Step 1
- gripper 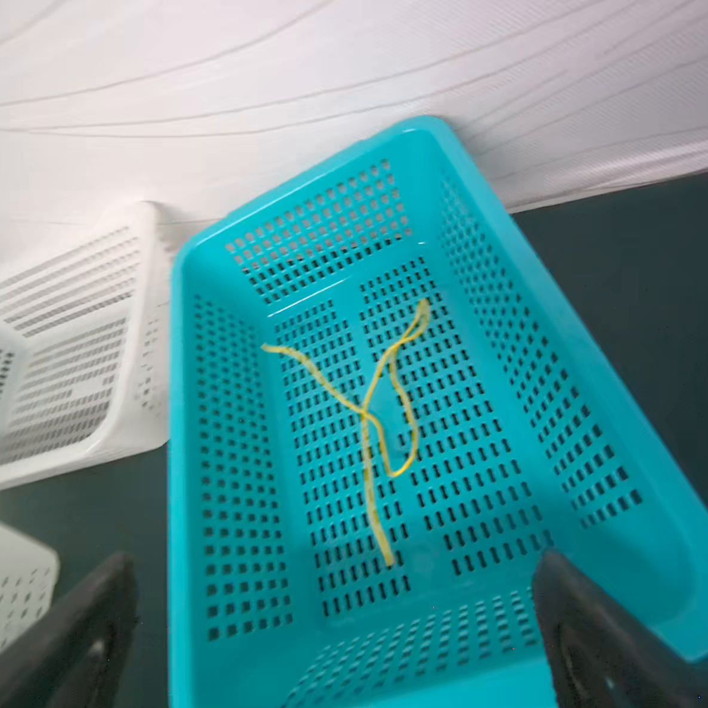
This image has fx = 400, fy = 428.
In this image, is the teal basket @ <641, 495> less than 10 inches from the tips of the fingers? yes
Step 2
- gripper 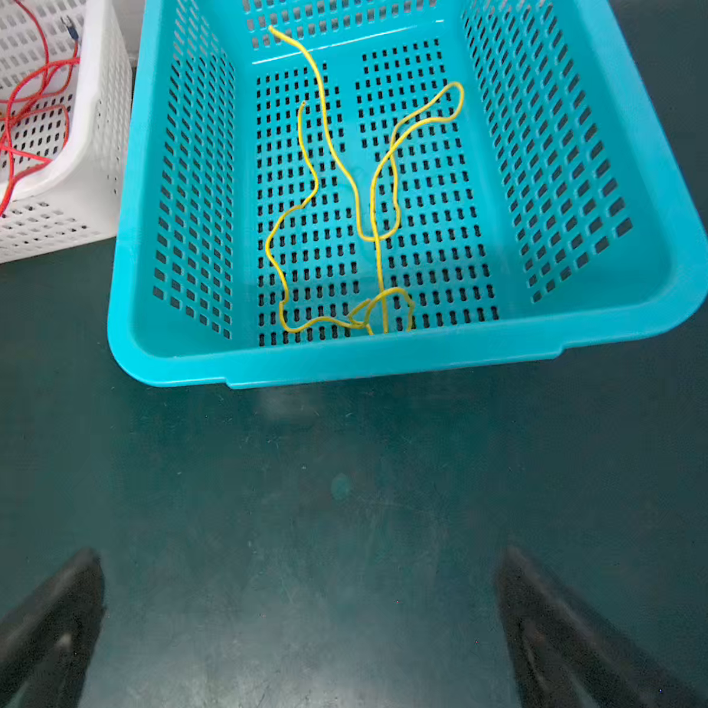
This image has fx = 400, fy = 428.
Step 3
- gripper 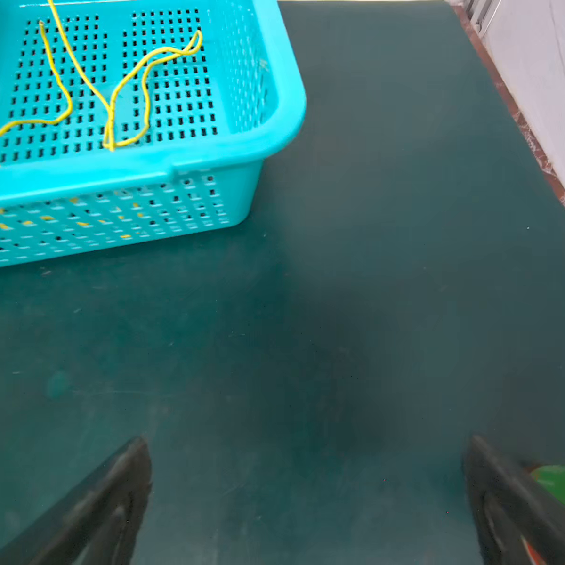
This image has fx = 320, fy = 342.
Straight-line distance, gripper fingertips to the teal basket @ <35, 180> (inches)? 5.2
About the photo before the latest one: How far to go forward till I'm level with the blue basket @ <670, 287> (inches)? 3.3
